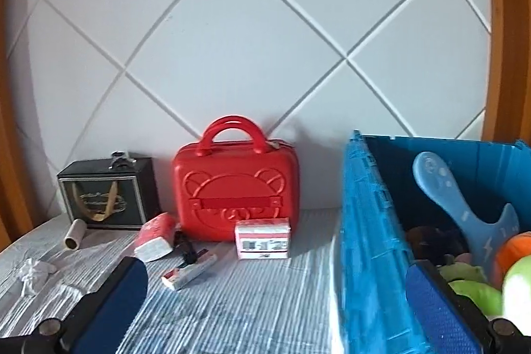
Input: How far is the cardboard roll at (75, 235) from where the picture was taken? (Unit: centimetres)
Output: About 68.0 centimetres from the camera.
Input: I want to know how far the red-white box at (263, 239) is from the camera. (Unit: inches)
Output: About 25.3 inches.
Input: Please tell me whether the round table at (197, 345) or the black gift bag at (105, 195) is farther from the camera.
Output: That's the black gift bag.
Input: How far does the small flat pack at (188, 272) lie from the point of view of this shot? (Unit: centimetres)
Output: That's 59.9 centimetres.
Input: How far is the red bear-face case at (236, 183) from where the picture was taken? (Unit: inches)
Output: That's 25.7 inches.
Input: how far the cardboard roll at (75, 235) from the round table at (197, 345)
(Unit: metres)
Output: roughly 0.467 metres
